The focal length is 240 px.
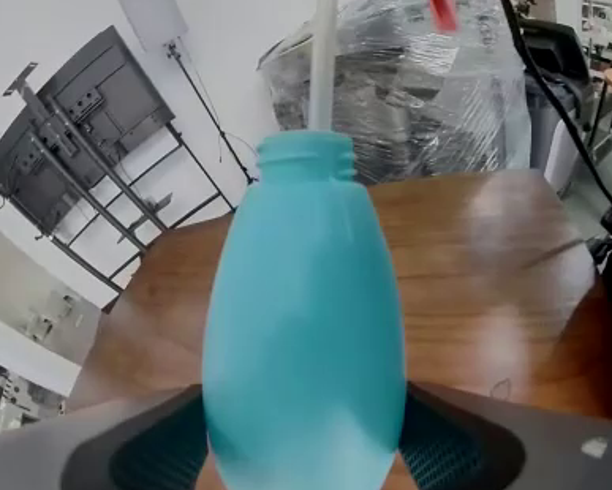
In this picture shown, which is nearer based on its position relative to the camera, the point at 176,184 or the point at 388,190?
the point at 388,190

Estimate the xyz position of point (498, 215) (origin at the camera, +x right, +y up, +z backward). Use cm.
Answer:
(28.1, 4.8, -29.7)

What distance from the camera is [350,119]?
526 millimetres

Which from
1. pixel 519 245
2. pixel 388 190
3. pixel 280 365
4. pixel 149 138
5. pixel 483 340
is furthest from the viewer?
pixel 149 138

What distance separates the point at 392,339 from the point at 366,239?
0.03 m

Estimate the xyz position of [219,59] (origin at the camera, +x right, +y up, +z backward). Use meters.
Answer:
(-0.559, 1.236, -1.330)

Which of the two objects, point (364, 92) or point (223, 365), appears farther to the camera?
point (364, 92)

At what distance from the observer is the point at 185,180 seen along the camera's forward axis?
1.58 meters

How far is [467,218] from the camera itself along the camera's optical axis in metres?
0.32

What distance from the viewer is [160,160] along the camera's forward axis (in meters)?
1.42

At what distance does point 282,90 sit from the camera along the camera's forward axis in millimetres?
612

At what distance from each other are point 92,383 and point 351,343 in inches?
25.59

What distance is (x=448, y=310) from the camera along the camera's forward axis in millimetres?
240

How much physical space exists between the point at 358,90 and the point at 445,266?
1.320 feet

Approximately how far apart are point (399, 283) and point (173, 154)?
167.8 centimetres

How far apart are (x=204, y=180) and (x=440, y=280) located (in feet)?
5.63

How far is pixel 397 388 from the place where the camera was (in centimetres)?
6.1

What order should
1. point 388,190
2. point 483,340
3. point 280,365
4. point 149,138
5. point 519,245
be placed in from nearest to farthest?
point 280,365 → point 483,340 → point 519,245 → point 388,190 → point 149,138

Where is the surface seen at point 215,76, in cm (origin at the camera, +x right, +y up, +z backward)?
(-58.5, 112.7, -137.6)

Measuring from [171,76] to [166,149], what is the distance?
470 mm

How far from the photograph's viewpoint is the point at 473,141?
0.51 meters

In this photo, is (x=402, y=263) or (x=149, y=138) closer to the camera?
(x=402, y=263)

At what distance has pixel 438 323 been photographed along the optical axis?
235 millimetres
